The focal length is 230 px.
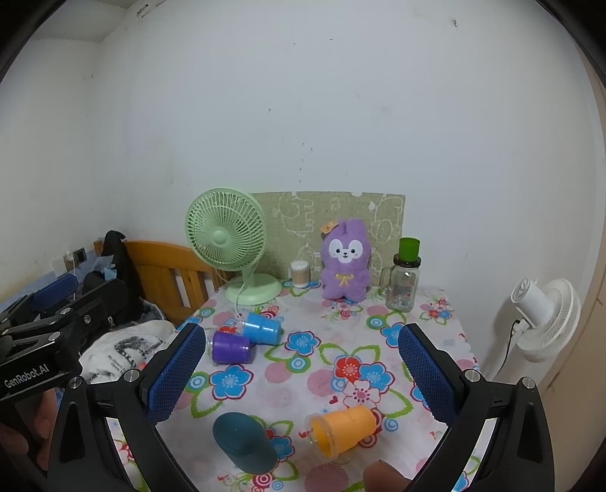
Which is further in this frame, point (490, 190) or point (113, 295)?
point (490, 190)

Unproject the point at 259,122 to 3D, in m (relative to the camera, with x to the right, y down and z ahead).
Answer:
(-0.127, -0.412, 0.608)

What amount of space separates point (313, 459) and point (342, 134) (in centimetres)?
72.0

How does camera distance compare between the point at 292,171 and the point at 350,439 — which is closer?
the point at 350,439

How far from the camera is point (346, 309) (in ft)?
1.97

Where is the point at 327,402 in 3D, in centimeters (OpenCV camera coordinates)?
(4.4, 24.2, 33.8)

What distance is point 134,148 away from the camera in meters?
0.73

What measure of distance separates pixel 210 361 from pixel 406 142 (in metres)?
0.73

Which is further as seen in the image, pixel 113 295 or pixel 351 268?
pixel 351 268

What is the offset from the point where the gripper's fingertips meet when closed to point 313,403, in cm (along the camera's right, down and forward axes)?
(1.8, 20.7, 20.9)

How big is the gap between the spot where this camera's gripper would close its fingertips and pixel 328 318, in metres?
0.46

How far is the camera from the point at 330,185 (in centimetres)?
63.8

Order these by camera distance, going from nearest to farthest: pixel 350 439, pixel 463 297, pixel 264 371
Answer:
pixel 350 439, pixel 264 371, pixel 463 297

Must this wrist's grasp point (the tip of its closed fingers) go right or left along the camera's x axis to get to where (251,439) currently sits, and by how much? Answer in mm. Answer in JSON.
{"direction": "left", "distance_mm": 54}

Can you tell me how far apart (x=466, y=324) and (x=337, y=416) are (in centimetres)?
70.5

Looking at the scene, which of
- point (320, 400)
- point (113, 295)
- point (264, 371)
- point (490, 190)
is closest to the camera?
point (113, 295)

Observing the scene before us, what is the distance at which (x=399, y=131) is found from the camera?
0.53m

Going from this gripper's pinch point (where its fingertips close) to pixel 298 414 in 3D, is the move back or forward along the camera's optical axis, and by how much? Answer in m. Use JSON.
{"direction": "forward", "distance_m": 0.189}

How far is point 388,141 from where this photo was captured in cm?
55.1

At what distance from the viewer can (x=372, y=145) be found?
1.862 ft

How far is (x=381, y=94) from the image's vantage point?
500 mm

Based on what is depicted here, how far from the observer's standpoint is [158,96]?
2.043ft

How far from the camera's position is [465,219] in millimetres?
569

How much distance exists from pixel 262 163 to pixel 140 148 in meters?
0.59

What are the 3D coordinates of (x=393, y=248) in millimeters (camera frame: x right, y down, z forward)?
(275, -31, 660)

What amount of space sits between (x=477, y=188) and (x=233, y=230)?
0.70 meters

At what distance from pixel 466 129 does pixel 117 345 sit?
4.029 ft
